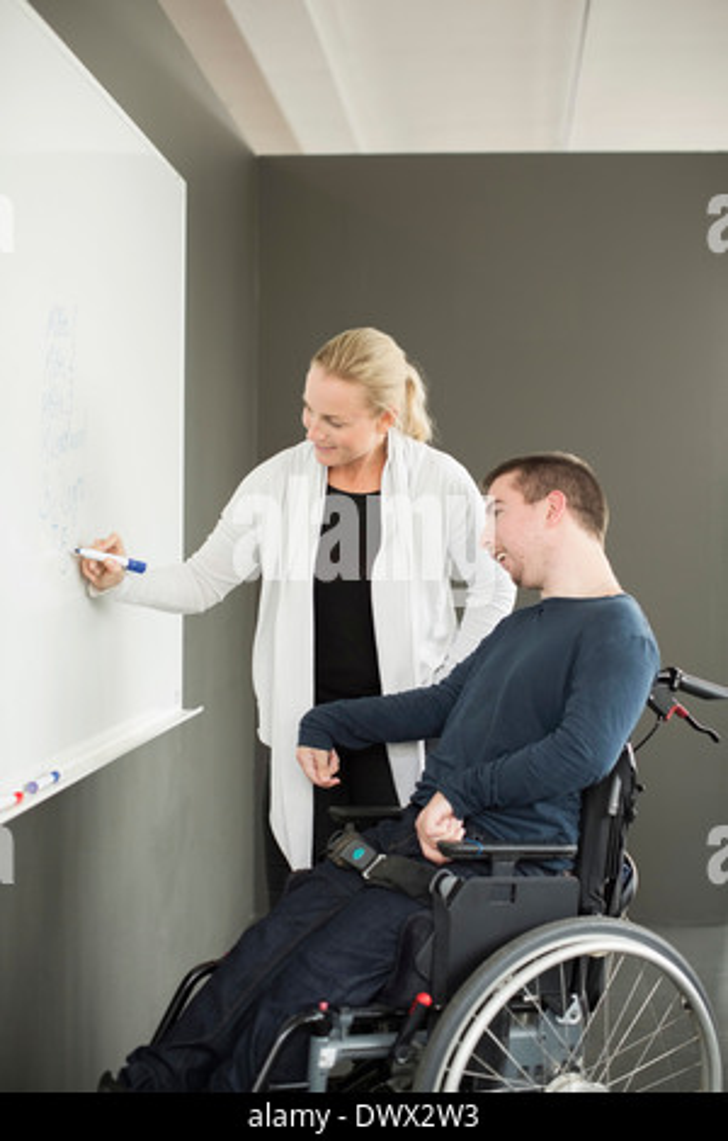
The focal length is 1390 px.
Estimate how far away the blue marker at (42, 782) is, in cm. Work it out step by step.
Opposite edges: (24, 791), (60, 773)
Physical size parallel to the image plane ≈ 5.9 cm
Apparent size = √((60 − 24)² + (791 − 773)²) = 40 px
Distance = focal length × physical size ÷ apparent size = 1390 × 5.9 ÷ 40 = 205.0 cm
